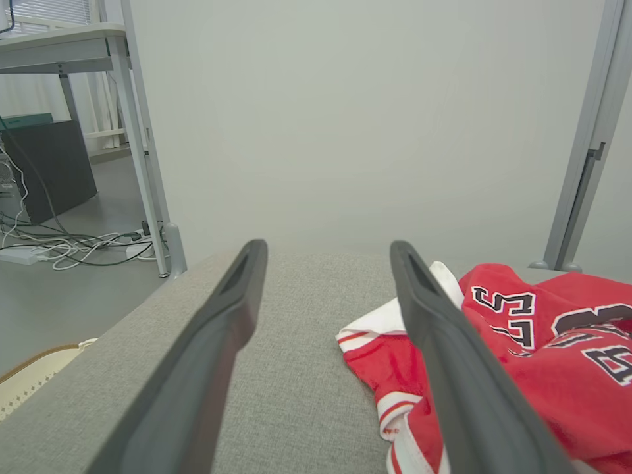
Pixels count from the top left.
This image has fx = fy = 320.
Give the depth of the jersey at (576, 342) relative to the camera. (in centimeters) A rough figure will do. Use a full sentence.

From the viewpoint of this photo, the jersey at (576, 342) is 20 centimeters away.

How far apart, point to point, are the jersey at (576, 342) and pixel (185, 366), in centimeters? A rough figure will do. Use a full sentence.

Taking depth into account, the jersey at (576, 342) and pixel (185, 366) are 24 centimeters apart.

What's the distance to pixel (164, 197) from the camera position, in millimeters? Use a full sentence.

From the viewpoint of this photo, pixel (164, 197) is 927 millimeters away.

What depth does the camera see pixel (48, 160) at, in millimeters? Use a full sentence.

Pixel (48, 160) is at a depth of 1605 millimeters.

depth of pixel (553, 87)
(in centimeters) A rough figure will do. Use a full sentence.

In camera coordinates, pixel (553, 87) has a depth of 54 centimeters.

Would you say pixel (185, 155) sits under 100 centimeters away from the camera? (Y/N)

Y

